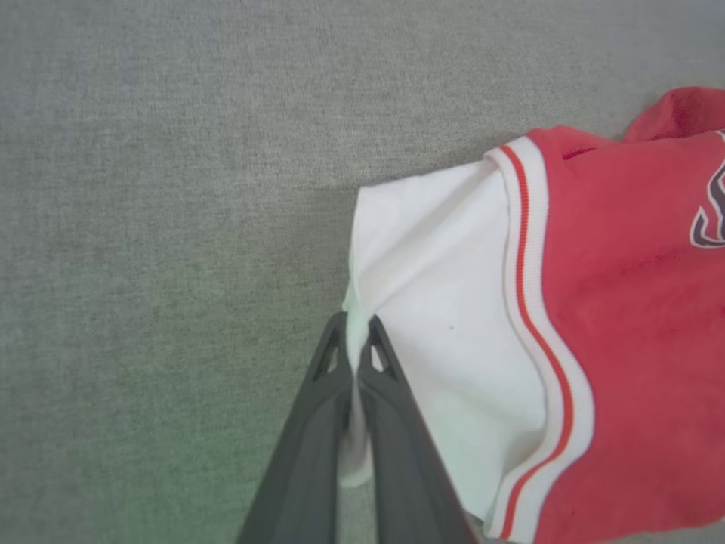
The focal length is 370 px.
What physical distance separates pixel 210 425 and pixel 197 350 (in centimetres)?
2.8

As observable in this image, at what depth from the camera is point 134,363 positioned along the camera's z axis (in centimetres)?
13.6

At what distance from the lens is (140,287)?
5.66 inches

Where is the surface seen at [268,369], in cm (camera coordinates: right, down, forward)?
(-3.7, 3.8, 14.4)

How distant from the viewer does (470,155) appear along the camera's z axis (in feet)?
0.64

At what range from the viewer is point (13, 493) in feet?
0.39

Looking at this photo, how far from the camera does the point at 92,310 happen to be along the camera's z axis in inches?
5.46

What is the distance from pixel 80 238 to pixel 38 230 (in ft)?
0.06

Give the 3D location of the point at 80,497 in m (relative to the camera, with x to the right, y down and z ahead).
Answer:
(-0.097, 0.078, 0.123)

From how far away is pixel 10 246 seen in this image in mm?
140

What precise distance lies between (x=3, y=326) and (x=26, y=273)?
0.02 m

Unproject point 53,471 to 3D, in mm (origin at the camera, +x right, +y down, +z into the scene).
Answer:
(-107, 69, 124)

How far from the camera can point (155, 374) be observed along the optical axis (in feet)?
0.45

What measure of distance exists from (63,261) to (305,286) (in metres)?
0.10

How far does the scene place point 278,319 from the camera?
0.15 meters

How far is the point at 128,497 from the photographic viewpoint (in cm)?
12.6
